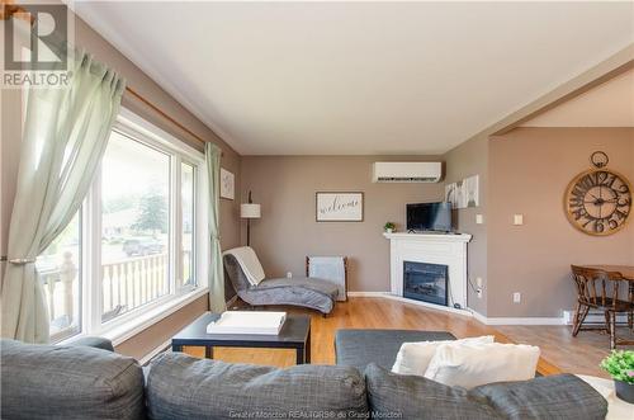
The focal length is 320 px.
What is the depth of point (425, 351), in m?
1.23
